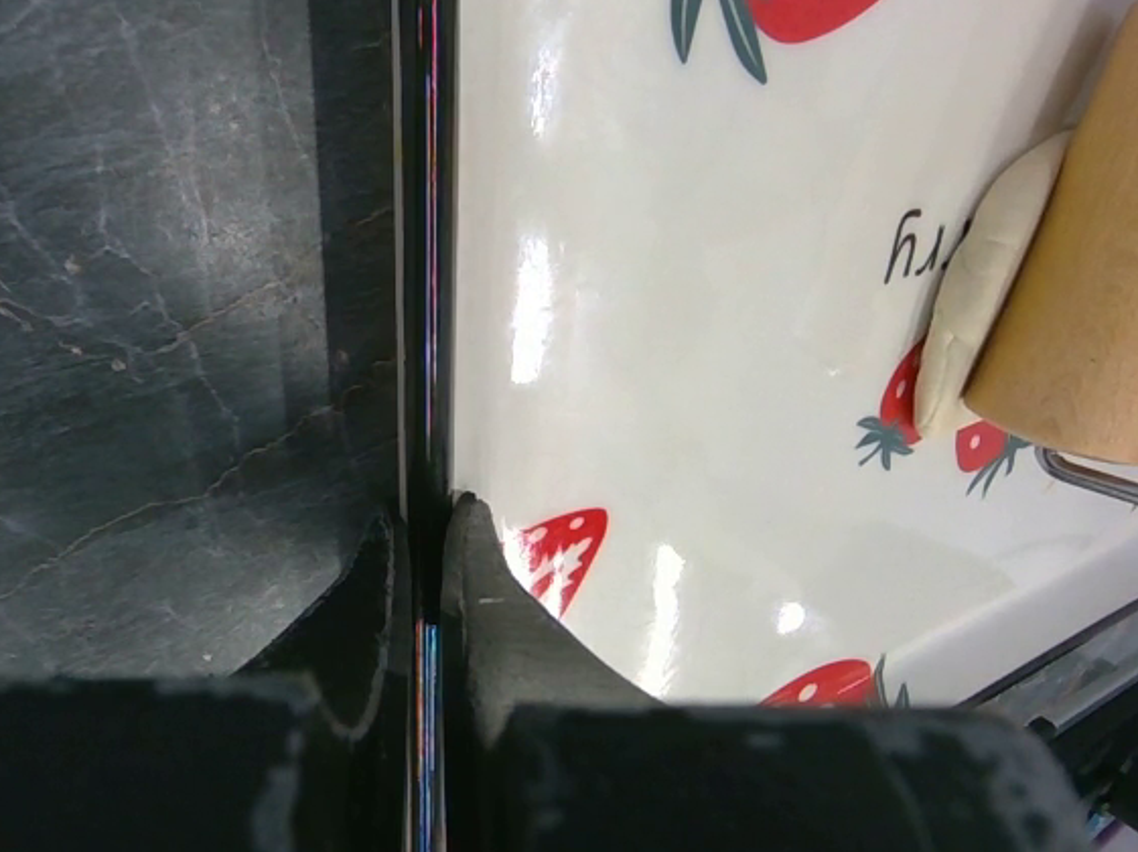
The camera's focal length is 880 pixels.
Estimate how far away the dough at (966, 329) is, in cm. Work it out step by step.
Actual size ≈ 7.0 cm
Edges: (932, 436), (1023, 154)
Size in the image = sqrt((1023 - 932)^2 + (436 - 154)^2) = 296 px
Distance from the camera = focal length * actual size / size in the image = 880 * 7.0 / 296 = 20.8 cm
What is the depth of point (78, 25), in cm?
10.0
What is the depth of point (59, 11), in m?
0.099
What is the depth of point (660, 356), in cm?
16.6
